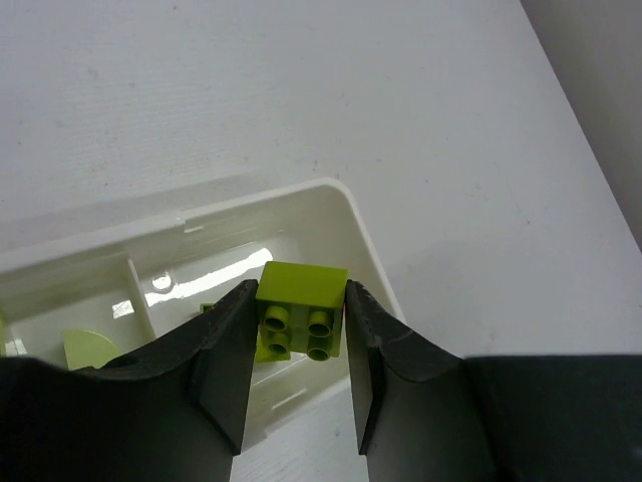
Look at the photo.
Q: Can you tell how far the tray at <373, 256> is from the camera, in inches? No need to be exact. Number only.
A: 8
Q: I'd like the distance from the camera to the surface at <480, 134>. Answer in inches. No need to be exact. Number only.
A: 15
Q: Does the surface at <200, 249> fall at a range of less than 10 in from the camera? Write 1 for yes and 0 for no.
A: 1
